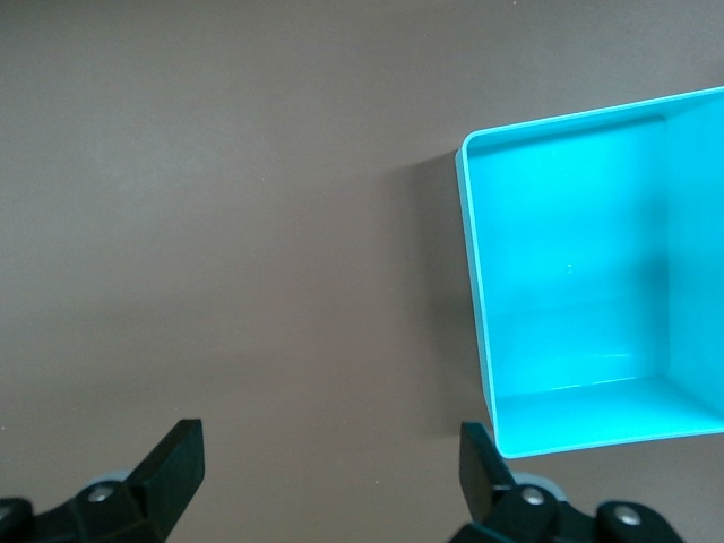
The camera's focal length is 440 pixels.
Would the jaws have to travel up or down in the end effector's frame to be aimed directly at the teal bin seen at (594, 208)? Move up.
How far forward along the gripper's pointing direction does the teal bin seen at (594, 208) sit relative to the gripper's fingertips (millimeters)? Around 325 mm forward.
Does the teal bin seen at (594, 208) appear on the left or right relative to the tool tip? Right!
